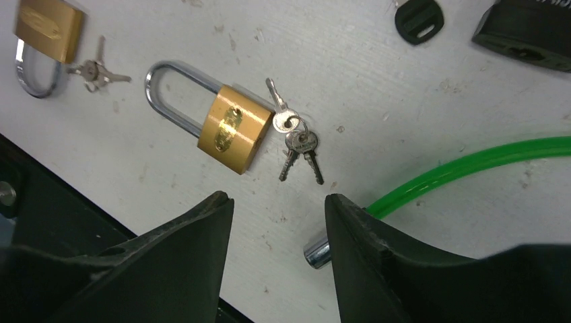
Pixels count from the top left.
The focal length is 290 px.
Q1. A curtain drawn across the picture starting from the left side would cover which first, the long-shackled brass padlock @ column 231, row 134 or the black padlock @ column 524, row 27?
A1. the long-shackled brass padlock

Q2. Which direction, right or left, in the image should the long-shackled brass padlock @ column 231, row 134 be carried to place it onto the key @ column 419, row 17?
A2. right

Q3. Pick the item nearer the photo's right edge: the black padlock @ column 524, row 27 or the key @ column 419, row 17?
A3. the black padlock

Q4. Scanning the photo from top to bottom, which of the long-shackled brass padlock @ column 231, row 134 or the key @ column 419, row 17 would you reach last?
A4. the long-shackled brass padlock

